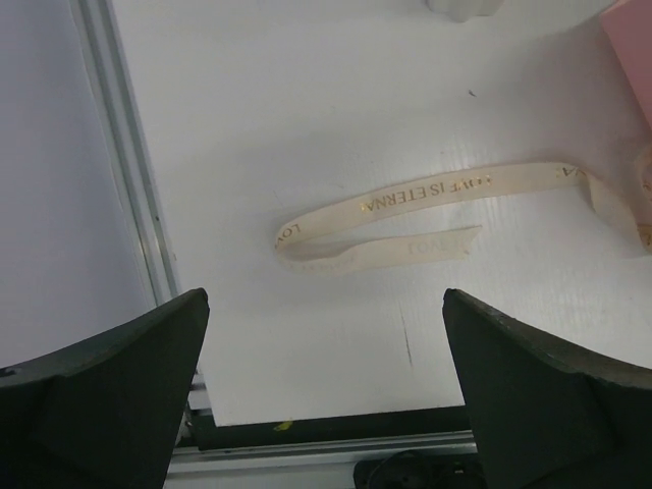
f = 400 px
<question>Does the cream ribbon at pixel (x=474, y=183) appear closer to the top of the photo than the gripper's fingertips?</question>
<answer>yes</answer>
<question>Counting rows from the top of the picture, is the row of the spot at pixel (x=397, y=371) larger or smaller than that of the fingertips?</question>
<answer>larger</answer>
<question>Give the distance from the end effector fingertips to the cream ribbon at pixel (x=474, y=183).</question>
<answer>approximately 0.232 meters</answer>
